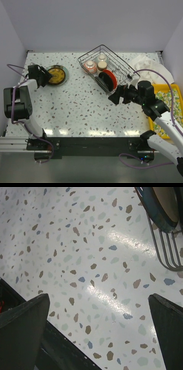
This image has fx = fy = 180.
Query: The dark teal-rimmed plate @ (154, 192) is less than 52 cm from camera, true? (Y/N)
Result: Y
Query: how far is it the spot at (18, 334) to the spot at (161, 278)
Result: ~27.7 cm
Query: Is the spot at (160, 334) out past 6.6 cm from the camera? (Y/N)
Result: Y
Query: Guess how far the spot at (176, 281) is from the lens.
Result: ~30.1 cm
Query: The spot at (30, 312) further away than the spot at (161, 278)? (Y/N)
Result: N
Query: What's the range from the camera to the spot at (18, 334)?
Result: ~9.7 cm
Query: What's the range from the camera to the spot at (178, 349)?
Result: ~9.2 cm
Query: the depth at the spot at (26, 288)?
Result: ~50.7 cm
